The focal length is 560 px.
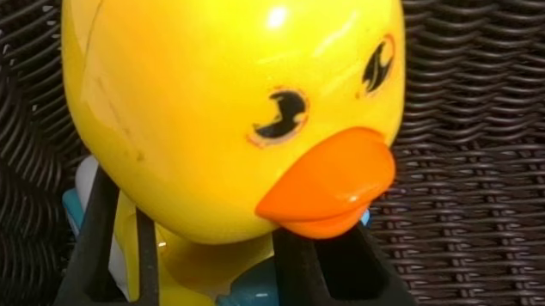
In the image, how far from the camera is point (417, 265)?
232 mm

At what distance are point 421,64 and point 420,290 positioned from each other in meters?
0.086

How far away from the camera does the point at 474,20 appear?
200mm

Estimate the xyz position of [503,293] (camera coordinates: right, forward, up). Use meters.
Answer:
(0.087, 0.234, -0.054)

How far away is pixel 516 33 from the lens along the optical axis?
0.207 metres

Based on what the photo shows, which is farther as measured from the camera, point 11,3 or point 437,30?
point 437,30

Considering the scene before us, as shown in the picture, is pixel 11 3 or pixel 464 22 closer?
pixel 11 3

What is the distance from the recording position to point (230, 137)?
88 millimetres

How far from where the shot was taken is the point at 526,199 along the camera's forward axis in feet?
0.829

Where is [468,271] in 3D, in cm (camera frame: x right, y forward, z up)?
(7.4, 23.5, -4.6)

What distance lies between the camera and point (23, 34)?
163 millimetres

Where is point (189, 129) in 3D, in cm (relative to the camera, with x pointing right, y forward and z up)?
(-1.3, 8.7, 0.4)

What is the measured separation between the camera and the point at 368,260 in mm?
109

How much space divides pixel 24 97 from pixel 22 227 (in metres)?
0.043

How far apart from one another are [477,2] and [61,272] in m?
0.171

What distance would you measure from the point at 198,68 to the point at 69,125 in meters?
0.135

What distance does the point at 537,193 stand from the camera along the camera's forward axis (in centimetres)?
25.7

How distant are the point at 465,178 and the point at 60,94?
17.0 cm

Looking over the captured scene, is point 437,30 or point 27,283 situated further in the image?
point 437,30

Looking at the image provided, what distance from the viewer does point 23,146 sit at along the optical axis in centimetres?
17.5
